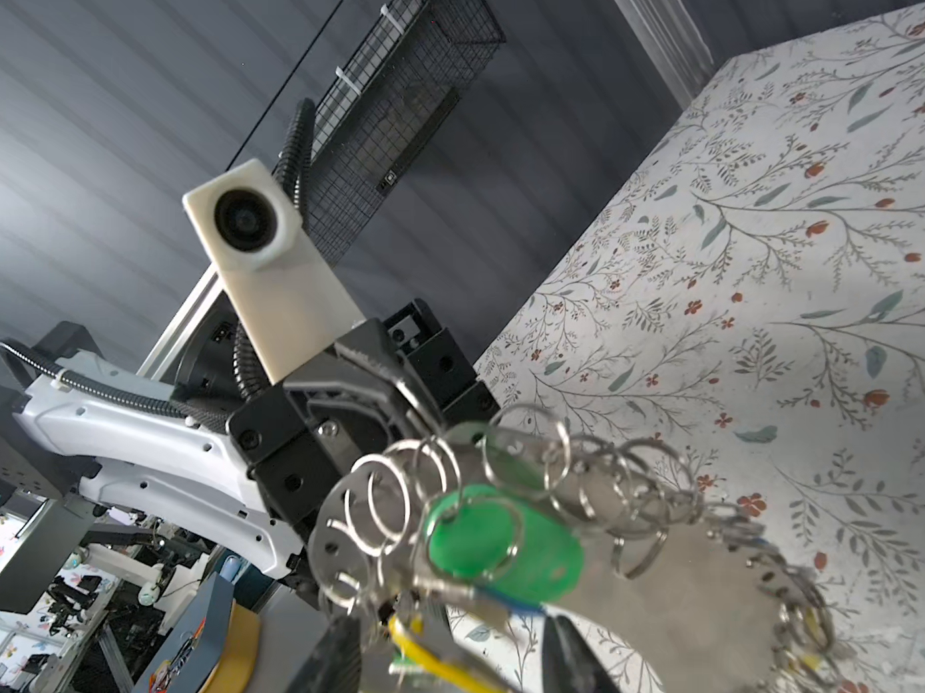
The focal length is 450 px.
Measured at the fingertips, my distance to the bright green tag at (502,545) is 2.1 cm.
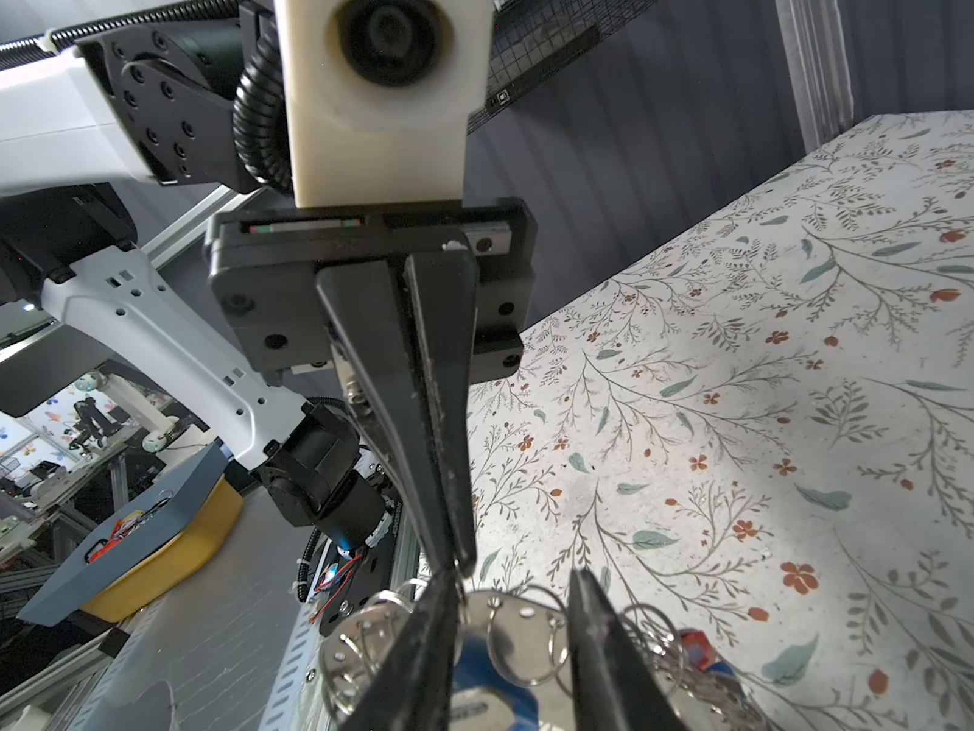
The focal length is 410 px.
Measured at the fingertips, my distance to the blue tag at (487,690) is 2.4 cm.
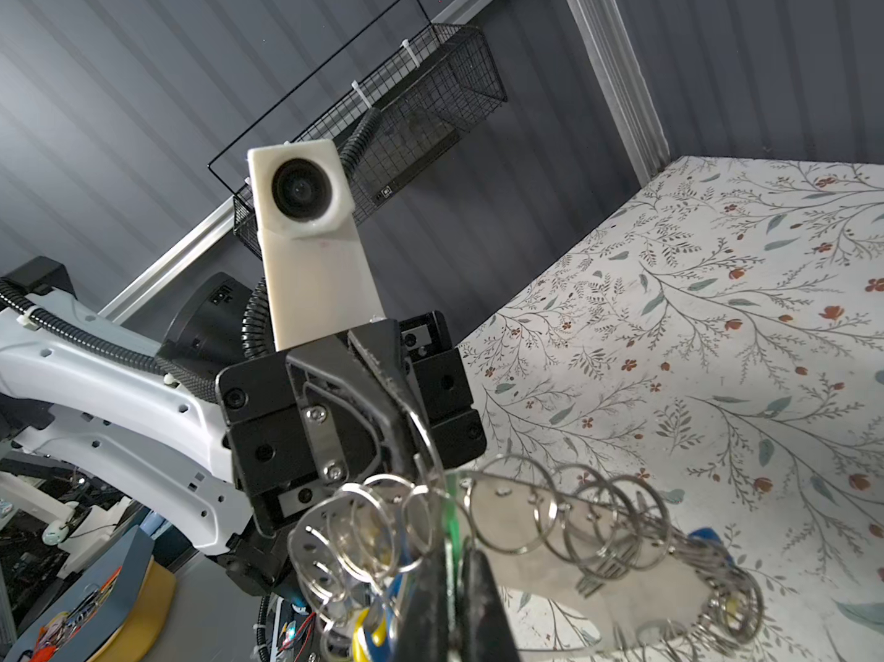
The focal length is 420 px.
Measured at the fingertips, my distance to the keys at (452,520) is 1.1 cm.
